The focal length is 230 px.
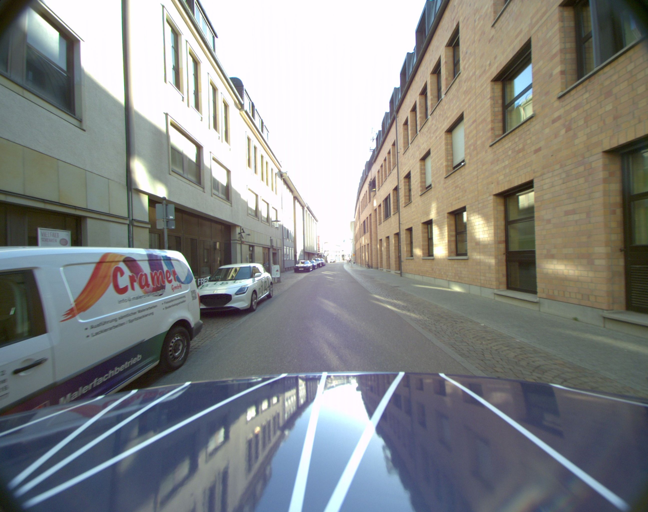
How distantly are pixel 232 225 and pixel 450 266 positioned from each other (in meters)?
12.4

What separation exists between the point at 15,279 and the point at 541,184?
358 inches

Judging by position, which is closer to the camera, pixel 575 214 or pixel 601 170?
pixel 601 170

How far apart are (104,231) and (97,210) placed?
1.84 ft

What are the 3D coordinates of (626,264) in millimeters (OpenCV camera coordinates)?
(5866, 118, 4426)

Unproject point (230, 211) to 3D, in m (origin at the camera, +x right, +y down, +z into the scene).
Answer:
(-5.71, -2.81, 13.67)

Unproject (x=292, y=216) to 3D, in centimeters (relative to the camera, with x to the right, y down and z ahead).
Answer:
(-471, -615, 3304)

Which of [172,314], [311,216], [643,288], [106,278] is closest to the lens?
[106,278]

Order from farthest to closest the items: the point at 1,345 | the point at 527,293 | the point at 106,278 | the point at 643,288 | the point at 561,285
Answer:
the point at 527,293 → the point at 561,285 → the point at 643,288 → the point at 106,278 → the point at 1,345

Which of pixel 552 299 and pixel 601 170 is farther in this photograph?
pixel 552 299

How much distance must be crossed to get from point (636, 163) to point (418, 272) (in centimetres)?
1012

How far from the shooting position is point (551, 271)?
5549 mm

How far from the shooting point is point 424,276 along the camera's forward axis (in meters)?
13.2

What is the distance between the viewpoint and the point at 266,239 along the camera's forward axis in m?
20.9

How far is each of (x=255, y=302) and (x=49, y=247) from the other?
470 centimetres

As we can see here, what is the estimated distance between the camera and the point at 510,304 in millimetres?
6860

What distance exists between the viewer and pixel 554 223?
5439 mm

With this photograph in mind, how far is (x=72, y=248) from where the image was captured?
548 cm

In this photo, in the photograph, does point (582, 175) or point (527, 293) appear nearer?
point (582, 175)

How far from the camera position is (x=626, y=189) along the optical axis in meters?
4.40

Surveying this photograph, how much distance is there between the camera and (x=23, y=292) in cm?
183

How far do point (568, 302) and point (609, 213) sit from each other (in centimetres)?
203

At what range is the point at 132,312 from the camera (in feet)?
8.91
